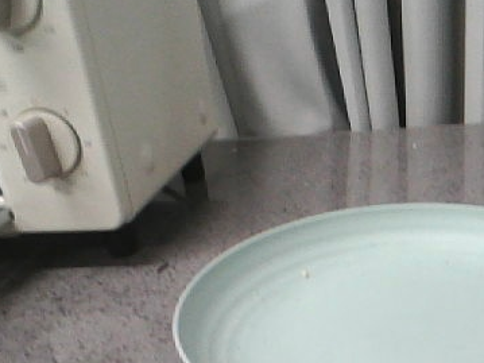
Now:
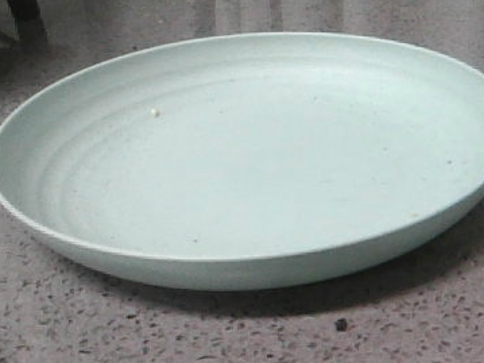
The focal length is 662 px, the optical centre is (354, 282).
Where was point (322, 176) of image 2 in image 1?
[457, 341]
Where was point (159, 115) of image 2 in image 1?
[308, 276]
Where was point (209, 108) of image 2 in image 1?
[352, 270]
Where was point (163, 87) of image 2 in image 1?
[313, 251]
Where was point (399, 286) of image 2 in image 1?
out of view
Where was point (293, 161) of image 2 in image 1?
[429, 325]
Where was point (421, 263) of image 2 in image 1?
out of view
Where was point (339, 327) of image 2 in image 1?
out of view
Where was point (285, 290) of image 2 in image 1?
out of view
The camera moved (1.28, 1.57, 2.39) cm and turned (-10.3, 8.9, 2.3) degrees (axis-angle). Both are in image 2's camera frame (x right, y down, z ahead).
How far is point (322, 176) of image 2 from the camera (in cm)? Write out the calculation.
In image 1: (457, 341)
Lens distortion: small
Without the rotation = (457, 341) rotated by (10.3, -8.9, -2.3) degrees = (353, 219)
Parallax in y = 219 − 176 = 43 px
Pixels from centre = 219 − 282 = -63 px
Depth = (focal length × move down − pixels from centre × move ahead) / parallax = (662 × 1.57 − (-63) × 2.39) / 43 = (1039.34 − (-150.57)) / 43 = 1189.91 / 43 = 27.7 cm
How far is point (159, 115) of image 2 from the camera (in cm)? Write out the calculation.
In image 1: (308, 276)
Lens distortion: small
Without the rotation = (308, 276) rotated by (10.3, -8.9, -2.3) degrees = (198, 158)
Parallax in y = 158 − 115 = 43 px
Pixels from centre = 158 − 282 = -124 px
Depth = (focal length × move down − pixels from centre × move ahead) / parallax = (662 × 1.57 − (-124) × 2.39) / 43 = (1039.34 − (-296.36)) / 43 = 1335.7 / 43 = 31.1 cm
